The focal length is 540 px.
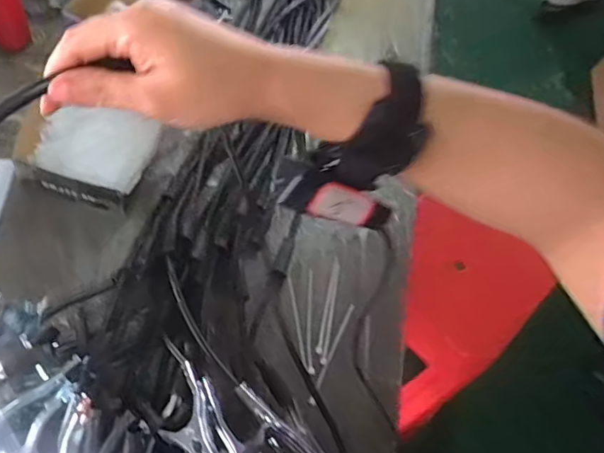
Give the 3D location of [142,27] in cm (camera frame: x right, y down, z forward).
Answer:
(-8.0, -10.0, 26.1)

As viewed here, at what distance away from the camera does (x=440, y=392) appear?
1124 millimetres

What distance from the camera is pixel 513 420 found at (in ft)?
4.180

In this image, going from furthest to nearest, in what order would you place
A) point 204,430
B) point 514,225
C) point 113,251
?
point 113,251, point 204,430, point 514,225

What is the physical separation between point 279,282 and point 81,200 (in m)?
0.304

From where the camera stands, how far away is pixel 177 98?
267 mm

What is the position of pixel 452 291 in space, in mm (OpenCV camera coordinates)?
(253, 116, 1026)

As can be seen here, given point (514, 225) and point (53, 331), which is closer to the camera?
point (514, 225)

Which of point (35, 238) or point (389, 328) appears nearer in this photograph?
point (35, 238)

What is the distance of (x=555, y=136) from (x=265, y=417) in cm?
42.0

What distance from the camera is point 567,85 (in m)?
2.703

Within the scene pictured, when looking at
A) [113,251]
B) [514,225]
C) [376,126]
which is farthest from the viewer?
[113,251]

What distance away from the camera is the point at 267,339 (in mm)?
687

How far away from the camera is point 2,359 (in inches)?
22.96

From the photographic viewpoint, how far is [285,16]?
1.048m

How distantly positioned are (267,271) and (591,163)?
46.7cm

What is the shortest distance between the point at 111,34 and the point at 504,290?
0.852m

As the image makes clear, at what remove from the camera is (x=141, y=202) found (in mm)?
786

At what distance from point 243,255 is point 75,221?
0.247 metres

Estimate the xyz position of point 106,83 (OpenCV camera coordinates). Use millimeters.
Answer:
(-103, -75, 269)

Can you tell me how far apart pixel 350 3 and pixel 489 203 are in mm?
878

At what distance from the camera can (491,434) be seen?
134.5 centimetres

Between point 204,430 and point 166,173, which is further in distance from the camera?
point 166,173
